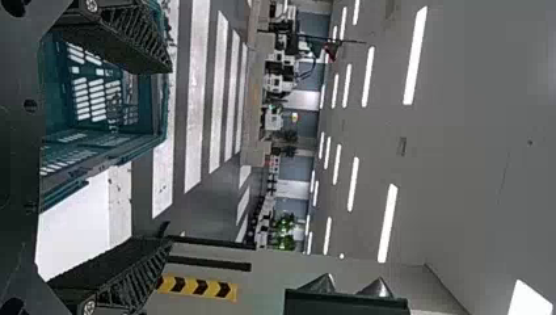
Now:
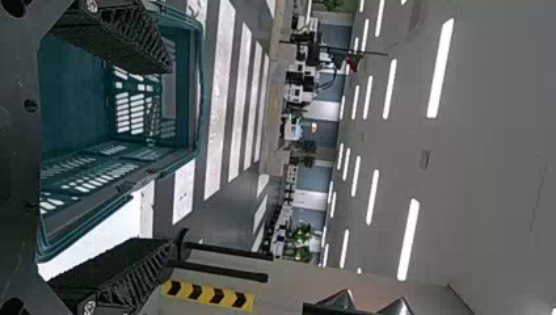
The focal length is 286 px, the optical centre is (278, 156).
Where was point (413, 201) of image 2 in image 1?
[392, 187]
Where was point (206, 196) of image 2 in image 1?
[187, 188]
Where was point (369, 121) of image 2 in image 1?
[348, 109]
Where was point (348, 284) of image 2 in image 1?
[329, 268]
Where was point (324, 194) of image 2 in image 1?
[307, 184]
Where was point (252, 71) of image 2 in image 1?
[230, 61]
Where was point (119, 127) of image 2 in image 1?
[79, 115]
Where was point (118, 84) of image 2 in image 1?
[75, 69]
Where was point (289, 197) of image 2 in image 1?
[271, 187]
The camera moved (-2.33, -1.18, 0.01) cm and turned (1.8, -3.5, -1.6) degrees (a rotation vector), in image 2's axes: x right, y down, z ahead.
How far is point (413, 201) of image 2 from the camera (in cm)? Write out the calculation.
Same point in image 1: (392, 187)
Lens distortion: small
With the camera's turn undone = (392, 187) rotated by (-1.8, 3.5, 1.6) degrees = (412, 201)
Shift in x = 412 - 413 = -1 px, too small to triangulate
Depth ≈ 402.0 cm
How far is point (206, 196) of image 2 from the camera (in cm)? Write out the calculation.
Same point in image 1: (187, 188)
Lens distortion: small
With the camera's turn undone = (187, 188) rotated by (-1.8, 3.5, 1.6) degrees = (205, 194)
Shift in y = 194 - 196 = -2 px, too small to triangulate
Depth ≈ 329.1 cm
